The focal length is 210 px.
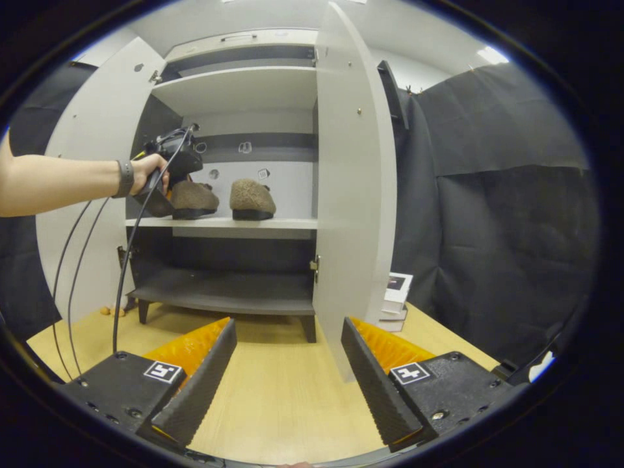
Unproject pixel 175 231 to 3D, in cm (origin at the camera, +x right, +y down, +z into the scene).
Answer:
(-47.0, -1.4, 61.2)

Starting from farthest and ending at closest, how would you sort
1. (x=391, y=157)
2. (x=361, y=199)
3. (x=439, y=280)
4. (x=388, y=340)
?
(x=439, y=280), (x=361, y=199), (x=391, y=157), (x=388, y=340)

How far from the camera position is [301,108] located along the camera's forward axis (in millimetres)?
605

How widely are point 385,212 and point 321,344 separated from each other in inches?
16.65

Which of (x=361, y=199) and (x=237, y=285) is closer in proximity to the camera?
(x=361, y=199)

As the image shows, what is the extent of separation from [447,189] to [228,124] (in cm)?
109.2

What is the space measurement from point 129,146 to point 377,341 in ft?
2.002

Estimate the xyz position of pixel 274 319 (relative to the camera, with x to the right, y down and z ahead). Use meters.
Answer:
(-0.101, 0.275, 0.537)

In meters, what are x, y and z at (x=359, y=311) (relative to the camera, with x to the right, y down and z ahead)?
(0.046, 0.083, 0.182)

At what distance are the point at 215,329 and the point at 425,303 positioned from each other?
1.297 meters

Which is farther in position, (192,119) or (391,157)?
(192,119)

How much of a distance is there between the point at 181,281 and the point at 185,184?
311 millimetres

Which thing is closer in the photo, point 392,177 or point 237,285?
point 392,177

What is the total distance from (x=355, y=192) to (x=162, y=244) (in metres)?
0.615

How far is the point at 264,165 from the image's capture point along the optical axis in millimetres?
630

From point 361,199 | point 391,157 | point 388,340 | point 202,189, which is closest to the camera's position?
point 388,340

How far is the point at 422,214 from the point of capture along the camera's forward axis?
101.2 centimetres

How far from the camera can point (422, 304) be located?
3.550ft

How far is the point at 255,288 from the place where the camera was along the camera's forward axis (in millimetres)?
495

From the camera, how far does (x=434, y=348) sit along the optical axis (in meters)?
0.383

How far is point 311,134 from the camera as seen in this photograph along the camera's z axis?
627 mm

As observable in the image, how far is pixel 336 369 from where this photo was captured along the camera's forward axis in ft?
1.117

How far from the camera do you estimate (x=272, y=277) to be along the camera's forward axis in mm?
587
